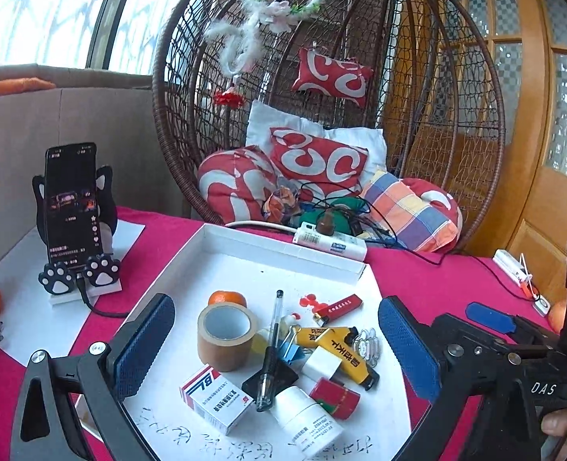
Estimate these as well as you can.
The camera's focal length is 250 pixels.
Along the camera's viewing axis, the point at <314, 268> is 36 centimeters out.
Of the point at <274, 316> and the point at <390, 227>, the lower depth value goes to the point at <274, 316>.
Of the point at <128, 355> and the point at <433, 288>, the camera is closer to the point at <128, 355>.
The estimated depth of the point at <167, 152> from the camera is 40 centimeters.
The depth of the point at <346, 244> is 42 centimeters.
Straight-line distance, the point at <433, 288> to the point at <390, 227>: 26 centimeters.
